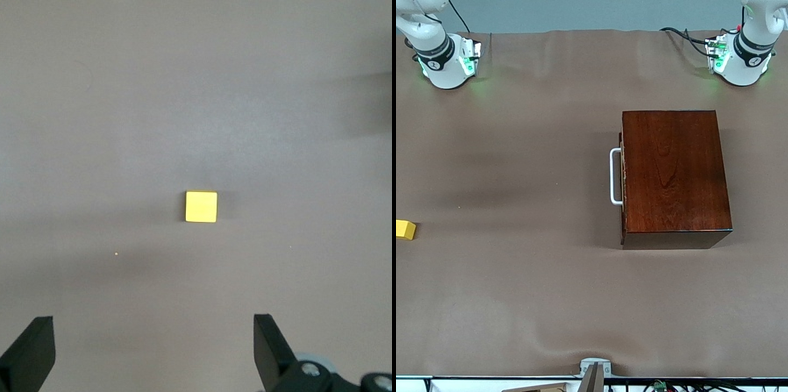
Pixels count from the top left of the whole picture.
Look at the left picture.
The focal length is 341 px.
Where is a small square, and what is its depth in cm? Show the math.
Pixel: (200, 208)
Edges: (185, 206), (218, 206)
Size in the image = 218 - 185 = 33 px
Actual size ≈ 5.2 cm
Distance from the camera = focal length × actual size / size in the image = 341 × 5.2 / 33 = 53.7 cm
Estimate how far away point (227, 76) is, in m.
0.577
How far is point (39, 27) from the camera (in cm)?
58.0
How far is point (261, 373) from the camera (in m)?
0.134
